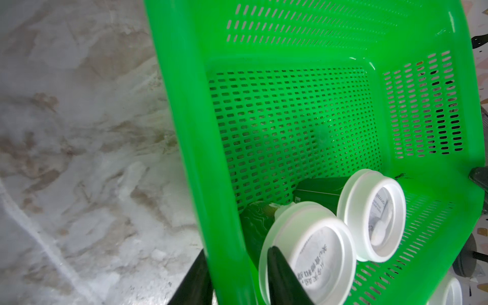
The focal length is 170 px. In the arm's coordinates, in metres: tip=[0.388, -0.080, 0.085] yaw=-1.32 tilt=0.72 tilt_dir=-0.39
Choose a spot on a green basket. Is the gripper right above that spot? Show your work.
Green basket: pixel (309, 88)
Going straight down, the gripper lands at: (206, 223)
Error right in the image ≈ 0.123 m
Error up in the image ≈ 0.142 m
Image right, in the arm's axes = (cos(yaw), sin(yaw)) = (cos(-1.32), sin(-1.32)) = (0.248, -0.969)
Image up, in the arm's axes = (-sin(yaw), cos(yaw)) = (0.969, 0.248)
Move = error right × image right + error up × image up = 0.123 × (0.248, -0.969) + 0.142 × (0.969, 0.248) = (0.168, -0.084) m
New position = tip + move = (0.388, -0.080) + (0.168, -0.084) = (0.556, -0.164) m
Length of the move = √(0.168² + (-0.084)²) = 0.188 m
Lined up (within 0.02 m)? 0.188 ≥ 0.02, so no
